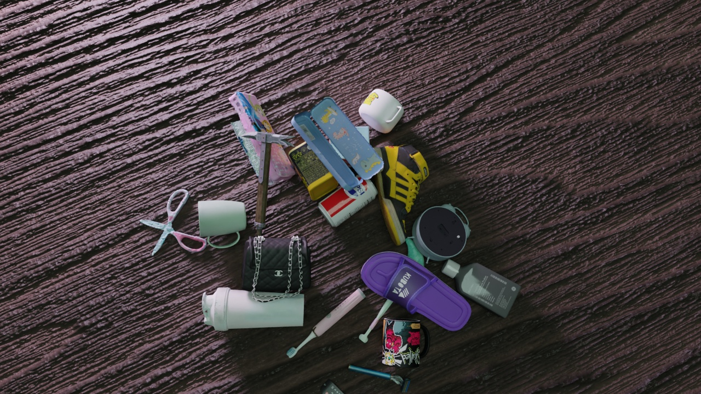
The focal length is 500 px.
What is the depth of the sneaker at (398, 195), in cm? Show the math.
Opposite edges: (399, 145), (399, 245)
Actual size across the line of sight ≈ 23.4 cm
Size in pixels = 245 − 145 = 100 px
Depth = focal length × actual size ÷ size in pixels = 500 × 23.4 ÷ 100 = 117.0 cm
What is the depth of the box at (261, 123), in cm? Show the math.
Opposite edges: (240, 91), (283, 181)
Actual size across the line of sight ≈ 23.6 cm
Size in pixels = √((283 − 240)² + (181 − 91)²) = 100 px
Depth = focal length × actual size ÷ size in pixels = 500 × 23.6 ÷ 100 = 118.0 cm
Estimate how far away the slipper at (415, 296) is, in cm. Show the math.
Opposite edges: (366, 260), (469, 318)
Actual size across the line of sight ≈ 26.2 cm
Size in pixels = √((469 − 366)² + (318 − 260)²) = 118 px
Depth = focal length × actual size ÷ size in pixels = 500 × 26.2 ÷ 118 = 111.0 cm
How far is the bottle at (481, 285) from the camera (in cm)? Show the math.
Opposite edges: (443, 265), (514, 303)
Actual size across the line of sight ≈ 18.5 cm
Size in pixels = √((514 − 443)² + (303 − 265)²) = 81 px
Depth = focal length × actual size ÷ size in pixels = 500 × 18.5 ÷ 81 = 114.2 cm
